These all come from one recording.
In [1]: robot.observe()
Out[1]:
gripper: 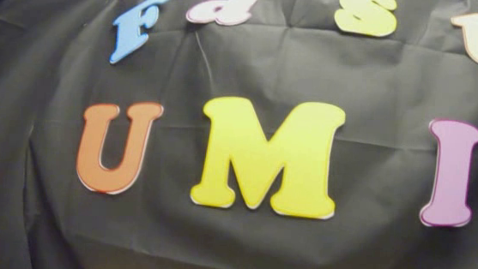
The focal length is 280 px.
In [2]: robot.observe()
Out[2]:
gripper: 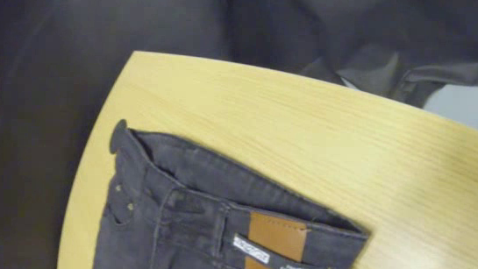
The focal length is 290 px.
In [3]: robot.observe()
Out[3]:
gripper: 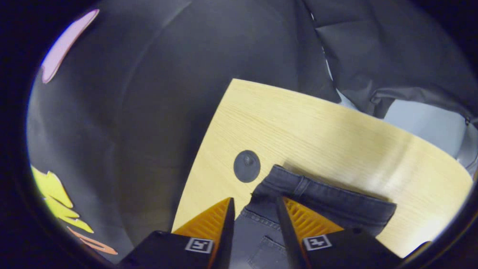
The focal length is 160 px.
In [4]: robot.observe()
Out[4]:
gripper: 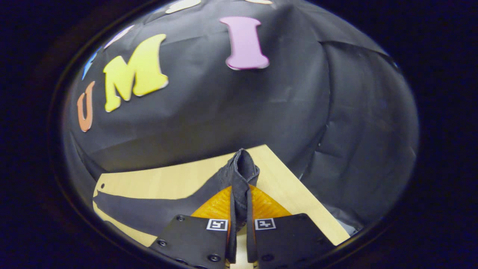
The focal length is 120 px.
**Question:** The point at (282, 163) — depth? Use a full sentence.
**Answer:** The point at (282, 163) lies at roughly 430 mm from the camera.

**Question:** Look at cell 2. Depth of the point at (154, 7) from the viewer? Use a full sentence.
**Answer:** The camera depth at the point at (154, 7) is 491 mm.

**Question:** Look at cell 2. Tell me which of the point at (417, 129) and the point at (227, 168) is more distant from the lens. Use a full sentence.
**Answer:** Checking the point at (417, 129) against the point at (227, 168), the farther from the camera turns out to be the point at (227, 168).

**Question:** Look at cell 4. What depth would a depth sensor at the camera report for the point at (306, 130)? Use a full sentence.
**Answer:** In camera coordinates, the point at (306, 130) has a depth of 574 mm.

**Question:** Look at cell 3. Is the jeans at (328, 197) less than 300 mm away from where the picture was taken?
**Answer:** Yes

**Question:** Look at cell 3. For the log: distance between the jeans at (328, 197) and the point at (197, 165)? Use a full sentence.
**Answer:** As the crow flies, the jeans at (328, 197) to the point at (197, 165) is 302 mm.

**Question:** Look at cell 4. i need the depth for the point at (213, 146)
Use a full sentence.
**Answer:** Relative to the camera, the point at (213, 146) sits at a depth of 508 mm.

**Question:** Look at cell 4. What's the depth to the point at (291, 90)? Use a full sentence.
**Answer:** The picture puts the point at (291, 90) at a depth of 462 mm.

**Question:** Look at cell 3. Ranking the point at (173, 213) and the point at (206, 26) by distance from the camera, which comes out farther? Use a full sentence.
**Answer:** Of the point at (173, 213) and the point at (206, 26), the one farther from the camera is the point at (173, 213).

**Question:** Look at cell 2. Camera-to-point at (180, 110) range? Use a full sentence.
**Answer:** The camera sees the point at (180, 110) at a depth of 303 mm.

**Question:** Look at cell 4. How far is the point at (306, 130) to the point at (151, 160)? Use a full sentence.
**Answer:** The distance from the point at (306, 130) to the point at (151, 160) is 808 mm.

